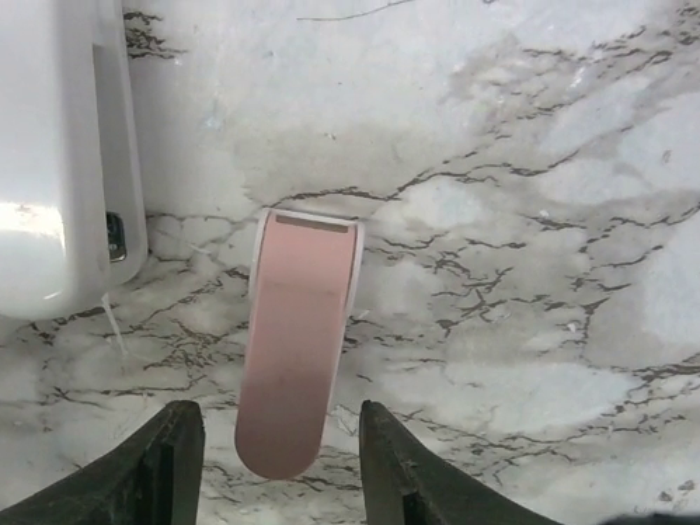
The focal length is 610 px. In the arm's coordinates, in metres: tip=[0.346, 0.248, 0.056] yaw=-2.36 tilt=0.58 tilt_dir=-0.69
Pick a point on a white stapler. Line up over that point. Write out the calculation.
White stapler: at (38, 150)
Going straight down, the gripper lands at: (280, 413)
Offset right in the image: about -0.047 m
Offset up in the image: about 0.062 m
Image right, in the arm's axes = (cos(yaw), sin(yaw)) = (cos(-2.36), sin(-2.36)) = (-0.710, -0.704)
Image up, in the arm's axes = (-sin(yaw), cos(yaw)) = (0.704, -0.710)
Move = offset right * image right + offset up * image up = -0.047 * (-0.710, -0.704) + 0.062 * (0.704, -0.710) = (0.077, -0.011) m
Target = tip + move = (0.346, 0.248) + (0.077, -0.011) = (0.423, 0.237) m
Distance to move = sqrt(0.077^2 + (-0.011)^2) = 0.078 m
Lined up before moving (within 0.02 m)? 0.078 >= 0.02, so no
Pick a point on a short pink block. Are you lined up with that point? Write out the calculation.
Short pink block: at (295, 343)
Going straight down, the gripper lands at: (280, 413)
Offset right in the image: about 0.004 m
Offset up in the image: about 0.017 m
Image right, in the arm's axes = (cos(yaw), sin(yaw)) = (cos(-2.36), sin(-2.36)) = (-0.710, -0.704)
Image up, in the arm's axes = (-sin(yaw), cos(yaw)) = (0.704, -0.710)
Move = offset right * image right + offset up * image up = 0.004 * (-0.710, -0.704) + 0.017 * (0.704, -0.710) = (0.009, -0.015) m
Target = tip + move = (0.346, 0.248) + (0.009, -0.015) = (0.355, 0.233) m
Distance to move = sqrt(0.009^2 + (-0.015)^2) = 0.017 m
Lined up (within 0.02 m)? 0.017 < 0.02, so yes
